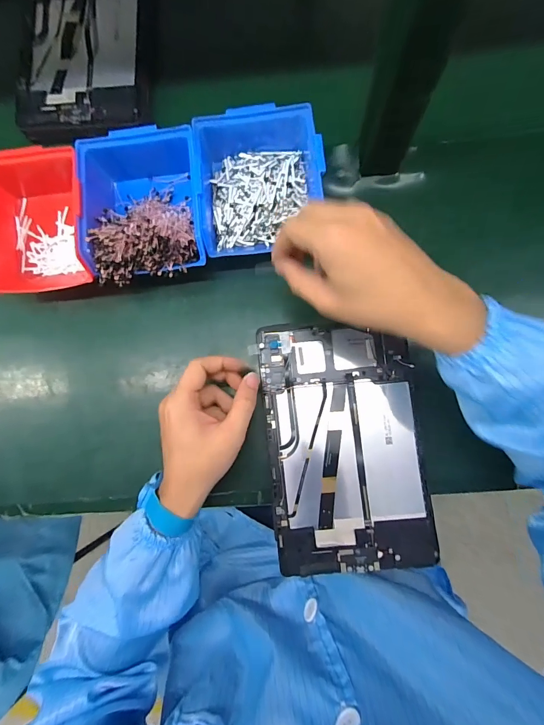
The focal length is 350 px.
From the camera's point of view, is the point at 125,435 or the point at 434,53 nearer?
the point at 434,53

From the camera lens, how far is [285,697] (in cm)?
24.8

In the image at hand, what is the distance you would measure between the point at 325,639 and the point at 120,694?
0.185 m

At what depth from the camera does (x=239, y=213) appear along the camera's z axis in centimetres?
38.2

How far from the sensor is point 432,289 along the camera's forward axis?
23.3 centimetres

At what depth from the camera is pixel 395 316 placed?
238 mm

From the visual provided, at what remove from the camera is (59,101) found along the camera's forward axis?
1.349 feet

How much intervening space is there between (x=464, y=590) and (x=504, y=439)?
35.15 inches

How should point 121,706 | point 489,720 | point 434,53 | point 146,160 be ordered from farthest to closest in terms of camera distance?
point 146,160 > point 121,706 > point 434,53 > point 489,720

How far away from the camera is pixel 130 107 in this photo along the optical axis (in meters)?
0.405

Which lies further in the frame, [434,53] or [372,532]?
[372,532]

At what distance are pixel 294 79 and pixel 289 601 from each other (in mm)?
602

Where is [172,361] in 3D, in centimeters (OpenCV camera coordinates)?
(-11.3, -0.1, 39.4)

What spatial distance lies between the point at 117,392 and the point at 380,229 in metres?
0.315

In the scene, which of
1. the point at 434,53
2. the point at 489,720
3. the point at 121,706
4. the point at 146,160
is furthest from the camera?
the point at 146,160

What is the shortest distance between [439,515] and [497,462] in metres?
0.786

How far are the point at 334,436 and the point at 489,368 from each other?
157 mm

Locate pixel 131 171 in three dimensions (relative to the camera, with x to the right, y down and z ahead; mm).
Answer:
(-160, -218, 396)

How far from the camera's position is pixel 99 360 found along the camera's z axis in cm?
39.4

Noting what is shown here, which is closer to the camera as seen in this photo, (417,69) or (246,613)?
(417,69)

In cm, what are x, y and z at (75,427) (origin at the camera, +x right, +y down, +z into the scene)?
(-22.0, 7.3, 38.8)

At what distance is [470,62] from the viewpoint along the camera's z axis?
0.475 meters

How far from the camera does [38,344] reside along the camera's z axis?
39.5cm
